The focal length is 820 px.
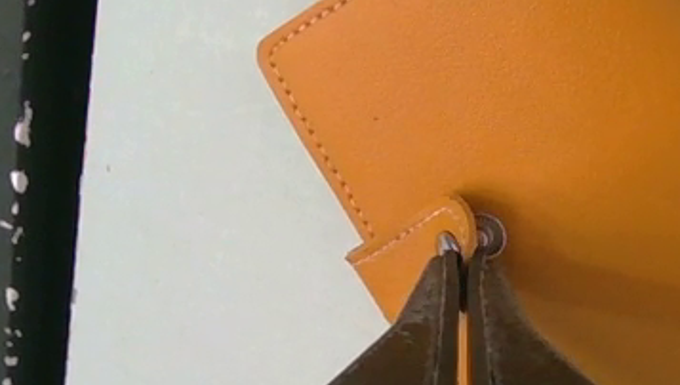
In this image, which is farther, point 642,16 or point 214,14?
point 214,14

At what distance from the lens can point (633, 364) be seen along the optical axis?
147mm

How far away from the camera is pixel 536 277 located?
0.494 ft

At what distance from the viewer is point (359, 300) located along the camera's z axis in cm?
18.6

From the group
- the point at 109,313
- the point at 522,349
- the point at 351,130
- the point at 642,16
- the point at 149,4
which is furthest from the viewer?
the point at 109,313

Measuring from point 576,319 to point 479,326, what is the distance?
0.166 ft

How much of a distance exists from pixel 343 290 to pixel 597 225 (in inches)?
2.54

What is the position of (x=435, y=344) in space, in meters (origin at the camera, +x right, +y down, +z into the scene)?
(0.012, 0.019, 0.101)

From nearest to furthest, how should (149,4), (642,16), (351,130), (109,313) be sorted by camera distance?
(642,16) → (351,130) → (149,4) → (109,313)

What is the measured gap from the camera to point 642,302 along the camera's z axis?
0.471 feet

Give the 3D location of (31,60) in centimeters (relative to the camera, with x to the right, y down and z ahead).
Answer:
(-6.8, -3.0, 19.6)

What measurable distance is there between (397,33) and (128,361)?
0.118 m

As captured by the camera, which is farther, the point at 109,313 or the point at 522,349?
the point at 109,313

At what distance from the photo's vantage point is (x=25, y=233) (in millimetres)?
215

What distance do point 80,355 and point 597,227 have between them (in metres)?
0.142

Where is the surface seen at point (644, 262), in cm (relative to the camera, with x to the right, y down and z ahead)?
(5.5, 1.3, 14.2)

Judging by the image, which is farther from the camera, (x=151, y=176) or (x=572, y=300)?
(x=151, y=176)

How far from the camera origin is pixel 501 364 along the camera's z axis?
0.092 m

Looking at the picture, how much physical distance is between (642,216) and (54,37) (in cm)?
13.4

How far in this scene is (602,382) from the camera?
0.151 meters

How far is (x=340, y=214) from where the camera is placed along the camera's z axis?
18.0 cm

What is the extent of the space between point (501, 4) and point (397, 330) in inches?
2.49

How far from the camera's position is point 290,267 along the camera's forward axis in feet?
0.624
